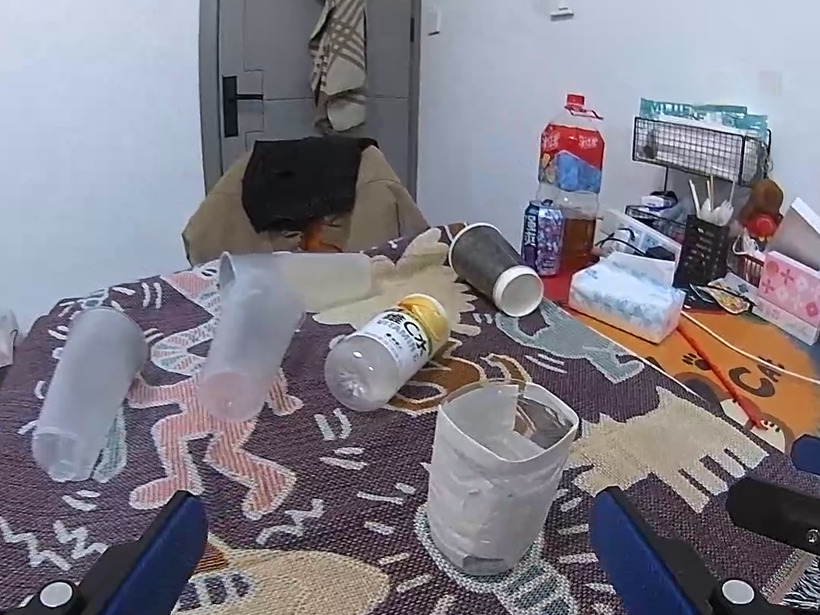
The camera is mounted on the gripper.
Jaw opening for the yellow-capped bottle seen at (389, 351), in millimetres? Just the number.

59

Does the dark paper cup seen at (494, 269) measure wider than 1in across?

yep

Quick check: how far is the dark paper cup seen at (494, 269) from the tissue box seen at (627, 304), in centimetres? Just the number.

17

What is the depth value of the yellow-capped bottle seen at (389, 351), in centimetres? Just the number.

39

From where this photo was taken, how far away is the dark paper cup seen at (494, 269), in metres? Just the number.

0.57

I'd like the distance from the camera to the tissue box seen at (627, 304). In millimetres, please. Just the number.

545

